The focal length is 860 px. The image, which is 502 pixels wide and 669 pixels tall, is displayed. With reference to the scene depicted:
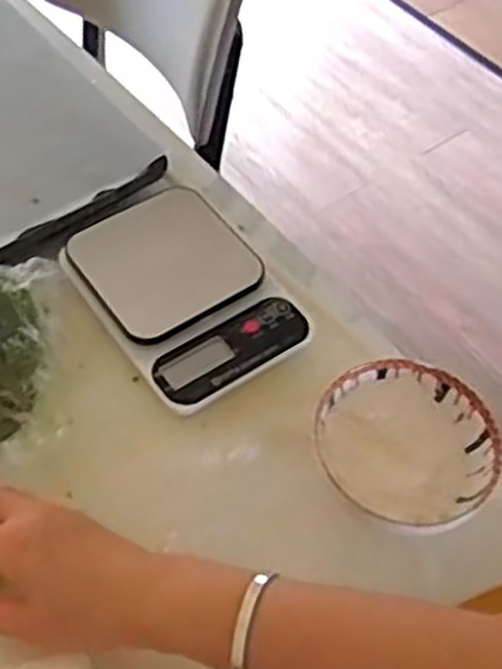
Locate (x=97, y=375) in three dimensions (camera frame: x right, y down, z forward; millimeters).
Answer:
(-114, 30, 632)

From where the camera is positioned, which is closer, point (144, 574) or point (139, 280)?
point (144, 574)

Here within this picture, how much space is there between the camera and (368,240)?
171.5cm

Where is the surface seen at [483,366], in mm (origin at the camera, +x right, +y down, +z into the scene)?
(403, 55, 1554)

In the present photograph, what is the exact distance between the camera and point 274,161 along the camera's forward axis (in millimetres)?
1806

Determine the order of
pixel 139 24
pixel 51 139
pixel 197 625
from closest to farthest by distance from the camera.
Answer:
1. pixel 197 625
2. pixel 51 139
3. pixel 139 24

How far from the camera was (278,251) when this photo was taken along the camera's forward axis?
2.331 feet

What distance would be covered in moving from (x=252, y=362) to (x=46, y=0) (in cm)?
84.0

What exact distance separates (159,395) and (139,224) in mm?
146

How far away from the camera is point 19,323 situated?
576 millimetres

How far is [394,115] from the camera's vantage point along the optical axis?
6.259ft

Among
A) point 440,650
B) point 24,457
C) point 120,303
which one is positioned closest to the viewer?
point 440,650

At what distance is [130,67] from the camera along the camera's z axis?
125.1 centimetres

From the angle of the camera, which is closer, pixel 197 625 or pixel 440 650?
pixel 440 650

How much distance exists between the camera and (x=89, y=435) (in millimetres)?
609

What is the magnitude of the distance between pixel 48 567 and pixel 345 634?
161mm

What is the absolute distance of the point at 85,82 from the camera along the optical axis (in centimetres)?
76.2

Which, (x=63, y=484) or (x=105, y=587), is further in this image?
(x=63, y=484)

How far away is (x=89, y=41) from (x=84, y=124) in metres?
0.582

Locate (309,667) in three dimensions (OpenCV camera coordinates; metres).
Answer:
(0.027, 0.157, 0.419)

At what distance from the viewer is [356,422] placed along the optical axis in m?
0.571

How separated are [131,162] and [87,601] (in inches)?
15.32

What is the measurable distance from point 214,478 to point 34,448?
0.122 metres
